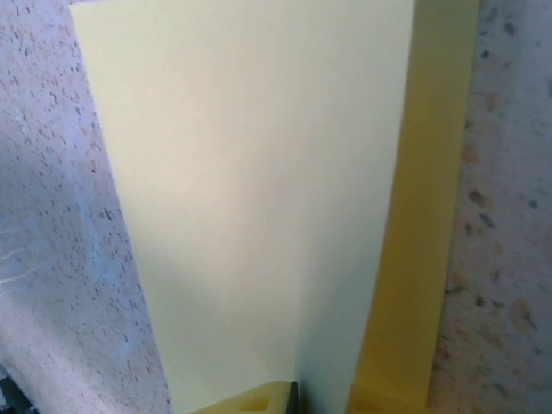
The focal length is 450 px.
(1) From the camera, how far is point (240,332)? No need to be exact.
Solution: 12cm
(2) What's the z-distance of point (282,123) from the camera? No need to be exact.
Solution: 8cm
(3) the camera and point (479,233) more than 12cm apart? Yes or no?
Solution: No
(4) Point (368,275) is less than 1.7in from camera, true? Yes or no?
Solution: No
